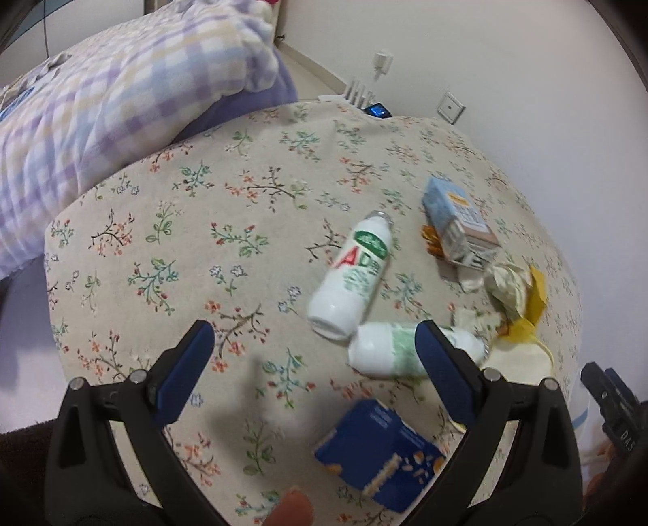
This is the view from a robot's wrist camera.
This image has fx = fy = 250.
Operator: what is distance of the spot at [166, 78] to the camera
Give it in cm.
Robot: 15.7 cm
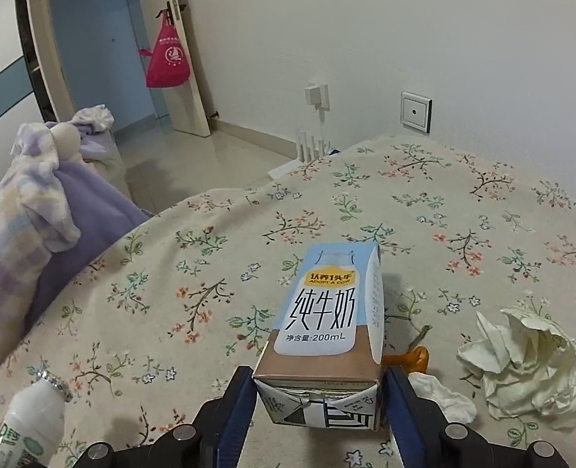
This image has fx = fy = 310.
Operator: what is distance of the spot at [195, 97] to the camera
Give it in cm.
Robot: 178.0 cm
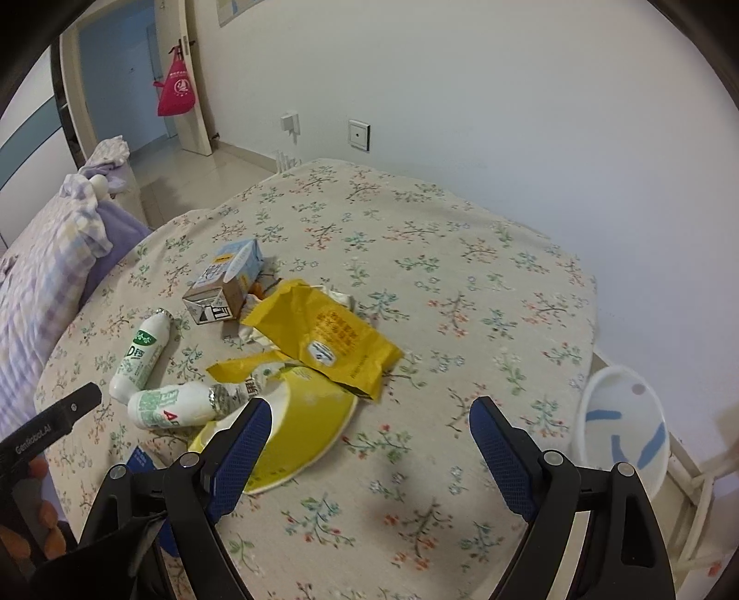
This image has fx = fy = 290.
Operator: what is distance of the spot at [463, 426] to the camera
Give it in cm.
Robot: 21.8 cm
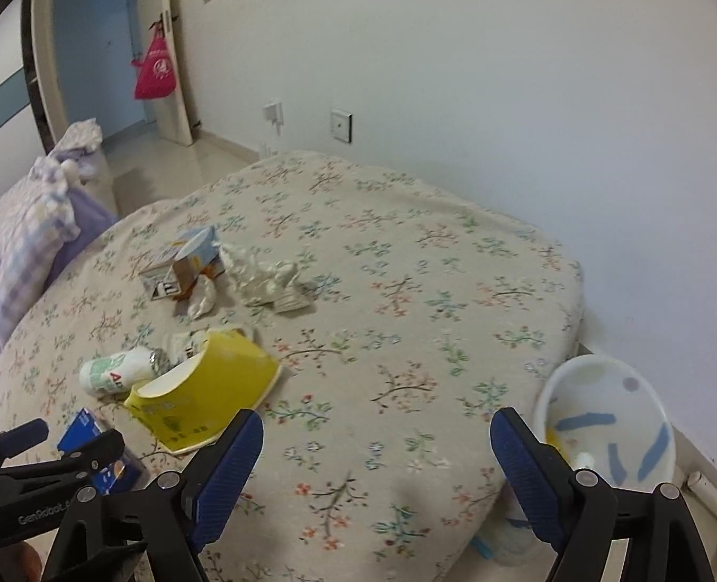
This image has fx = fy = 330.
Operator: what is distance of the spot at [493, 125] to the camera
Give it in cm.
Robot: 51.1 cm
